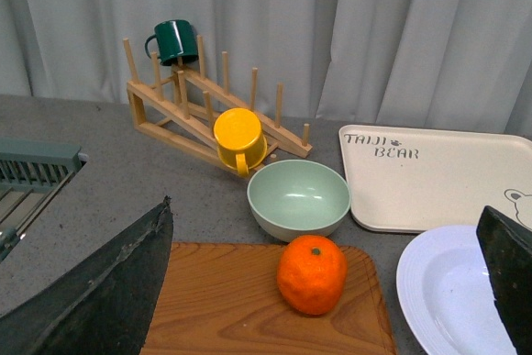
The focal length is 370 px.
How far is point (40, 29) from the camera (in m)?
0.687
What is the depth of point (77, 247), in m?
0.453
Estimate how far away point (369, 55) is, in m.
0.687
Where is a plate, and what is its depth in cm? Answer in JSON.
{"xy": [445, 291], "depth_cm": 42.2}
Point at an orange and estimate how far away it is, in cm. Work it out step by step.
Location: (312, 270)
Edges: (303, 312), (319, 236)
Apparent size = sqrt((319 - 303)^2 + (312 - 236)^2) = 78 px
Real size: about 7.7 cm
Distance from the camera = focal length * real size / apparent size = 370 * 7.7 / 78 = 36.5 cm
